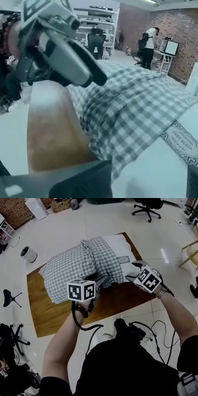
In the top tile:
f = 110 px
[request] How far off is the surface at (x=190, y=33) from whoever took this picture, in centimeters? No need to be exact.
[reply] 242
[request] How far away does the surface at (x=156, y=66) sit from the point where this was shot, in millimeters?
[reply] 3617
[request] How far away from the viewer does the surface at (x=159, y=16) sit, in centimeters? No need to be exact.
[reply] 368
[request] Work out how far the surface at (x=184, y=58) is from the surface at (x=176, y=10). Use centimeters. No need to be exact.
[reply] 193
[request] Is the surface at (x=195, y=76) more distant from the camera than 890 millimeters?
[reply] Yes
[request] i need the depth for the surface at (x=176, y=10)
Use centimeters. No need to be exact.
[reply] 281
